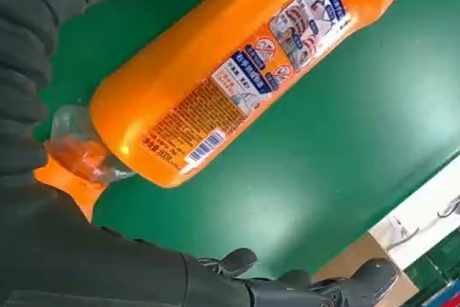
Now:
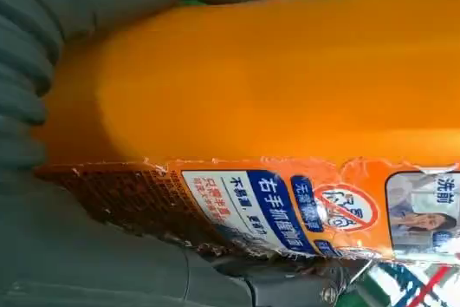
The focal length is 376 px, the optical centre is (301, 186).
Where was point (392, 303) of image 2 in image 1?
out of view
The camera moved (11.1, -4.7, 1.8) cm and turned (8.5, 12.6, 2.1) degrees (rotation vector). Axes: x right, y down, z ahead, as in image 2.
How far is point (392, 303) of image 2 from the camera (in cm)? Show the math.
Match in image 1: out of view, so can't triangulate
Depth ≈ 216.7 cm
